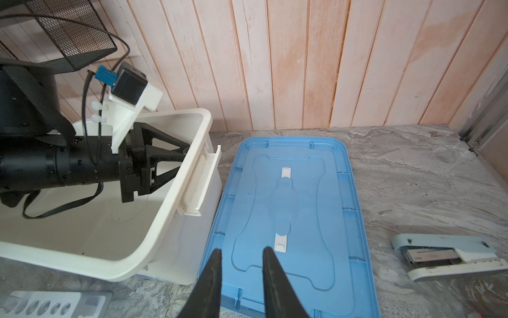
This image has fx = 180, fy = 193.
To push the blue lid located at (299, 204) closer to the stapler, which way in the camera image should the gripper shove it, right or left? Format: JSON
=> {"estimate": "right"}
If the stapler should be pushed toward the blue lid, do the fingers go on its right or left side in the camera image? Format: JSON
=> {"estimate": "right"}
